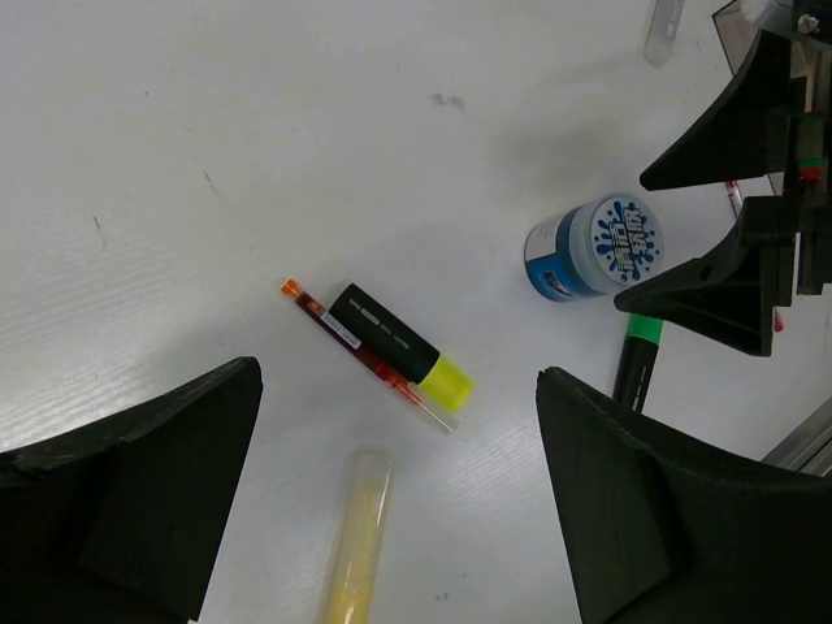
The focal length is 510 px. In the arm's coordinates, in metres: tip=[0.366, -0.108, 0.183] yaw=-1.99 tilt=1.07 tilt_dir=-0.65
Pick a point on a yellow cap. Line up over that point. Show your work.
Yellow cap: at (446, 384)
Where the gripper would land: (297, 381)
Offset right in the image: about 0.092 m
Offset up in the image: about -0.001 m
Image right, in the arm's axes = (cos(yaw), sin(yaw)) = (cos(-1.99), sin(-1.99)) = (-0.407, -0.913)
Image up, in the arm's axes = (-sin(yaw), cos(yaw)) = (0.913, -0.407)
Move = offset right * image right + offset up * image up = 0.092 * (-0.407, -0.913) + (-0.001) * (0.913, -0.407) = (-0.038, -0.084) m
Goal = tip + move = (0.366, -0.108) + (-0.038, -0.084) = (0.328, -0.192) m
Length of the move = sqrt((-0.038)^2 + (-0.084)^2) = 0.092 m
Lined up before moving (within 0.02 m)? 0.092 >= 0.02, so no
